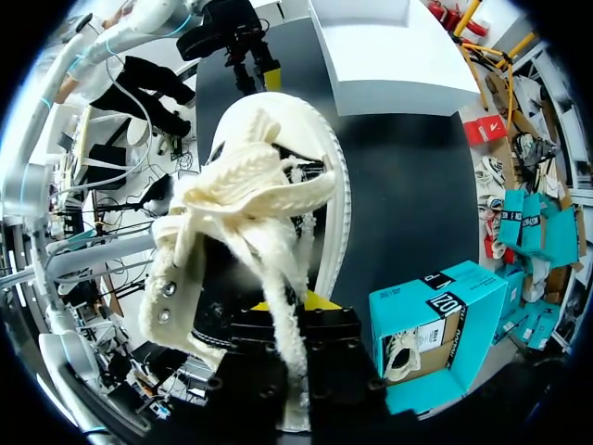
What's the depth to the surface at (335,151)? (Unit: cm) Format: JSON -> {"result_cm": 11.1}
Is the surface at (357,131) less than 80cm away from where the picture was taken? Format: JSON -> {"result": true}
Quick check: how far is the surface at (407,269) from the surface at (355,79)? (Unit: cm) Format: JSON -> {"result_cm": 39.0}
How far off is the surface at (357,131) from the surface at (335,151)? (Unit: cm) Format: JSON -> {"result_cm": 31.6}
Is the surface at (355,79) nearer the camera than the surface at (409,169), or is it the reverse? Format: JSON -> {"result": "surface at (355,79)"}
